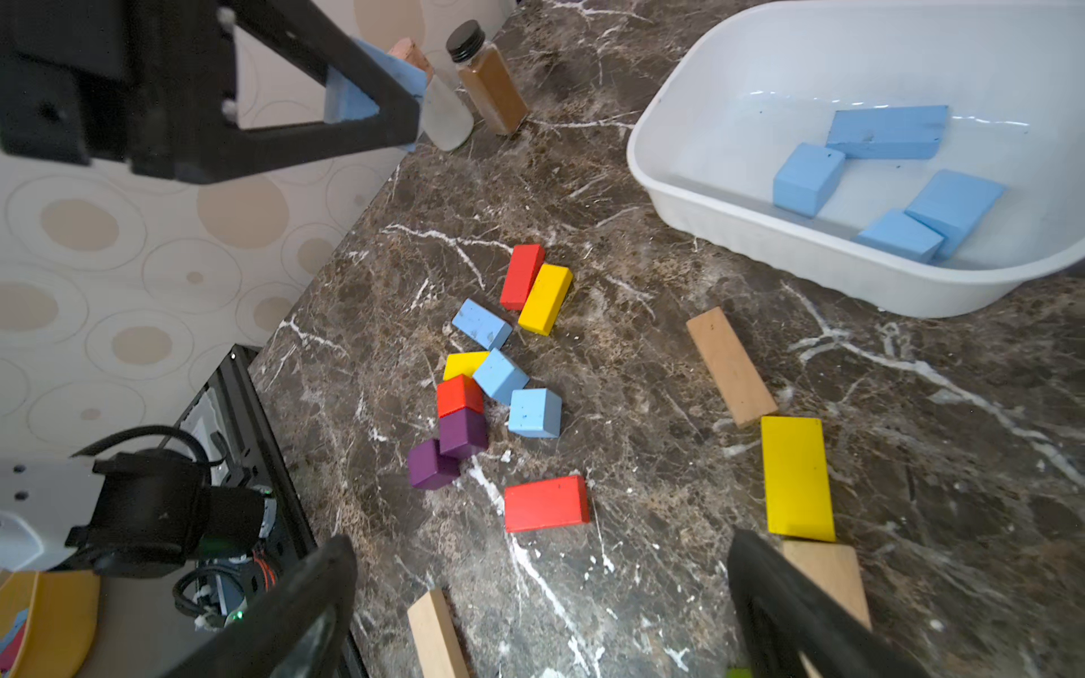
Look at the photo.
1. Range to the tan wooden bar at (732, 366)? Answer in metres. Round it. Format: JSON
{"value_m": 0.25}
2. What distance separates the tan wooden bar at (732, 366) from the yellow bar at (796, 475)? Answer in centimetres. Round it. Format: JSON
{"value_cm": 7}
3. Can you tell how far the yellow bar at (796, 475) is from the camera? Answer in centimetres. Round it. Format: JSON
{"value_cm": 21}
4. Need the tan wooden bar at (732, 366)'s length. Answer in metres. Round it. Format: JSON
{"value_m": 0.07}
